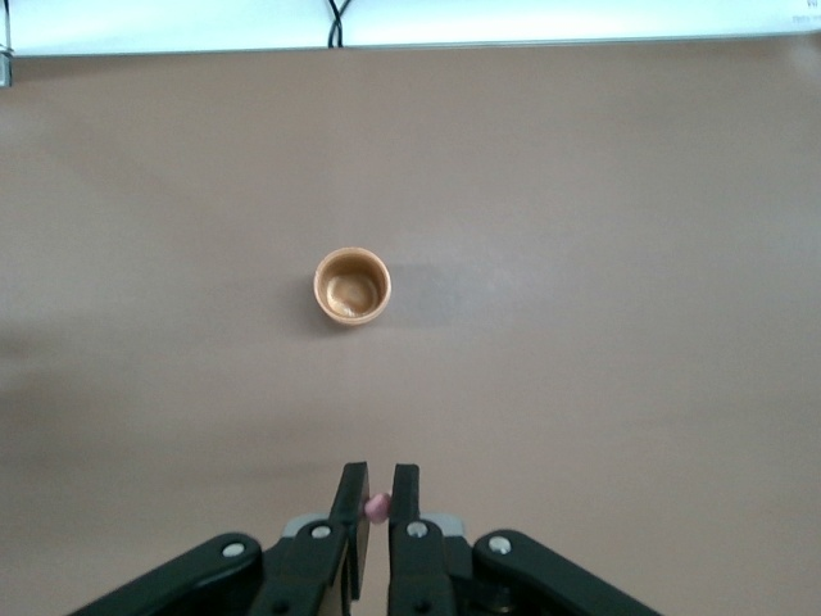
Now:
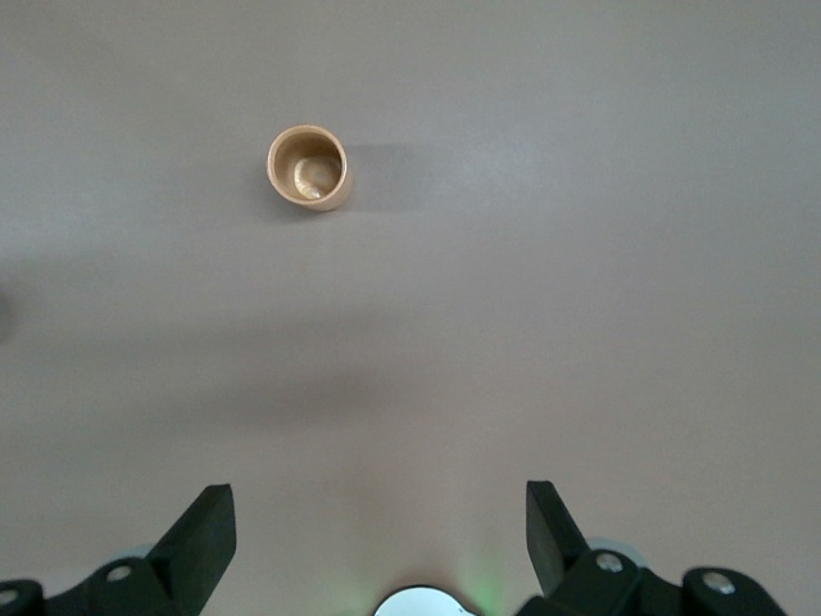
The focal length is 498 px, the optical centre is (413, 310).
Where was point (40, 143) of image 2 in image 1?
[78, 260]
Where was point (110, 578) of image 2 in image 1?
on the gripper
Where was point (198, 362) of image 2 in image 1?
[216, 482]
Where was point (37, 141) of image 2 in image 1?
[76, 259]
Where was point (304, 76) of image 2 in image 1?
[340, 203]
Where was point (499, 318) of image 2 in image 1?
[526, 431]
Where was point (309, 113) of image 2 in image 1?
[343, 236]
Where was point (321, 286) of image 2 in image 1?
[349, 401]
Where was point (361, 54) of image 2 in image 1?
[393, 185]
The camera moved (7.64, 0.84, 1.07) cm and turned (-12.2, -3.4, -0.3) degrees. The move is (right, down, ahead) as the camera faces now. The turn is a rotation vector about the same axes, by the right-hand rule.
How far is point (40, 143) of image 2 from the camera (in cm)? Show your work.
Match in image 1: (78, 260)
Lens distortion: small
With the camera's turn undone = (78, 260) rotated by (12.2, 3.4, 0.3) degrees = (106, 151)
Shift in x = 106 − 40 = 66 px
Pixels from centre = 106 − 413 = -307 px
Depth = (focal length × move right − pixels from centre × move ahead) ÷ shift = (498 × 7.64 − (-307) × 1.07) ÷ 66 = (3804.72 − (-328.49)) ÷ 66 = 4133.21 ÷ 66 = 62.6 cm
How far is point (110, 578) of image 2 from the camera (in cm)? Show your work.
Match in image 1: it moves with the camera, so can't triangulate
Depth ≈ 10.1 cm
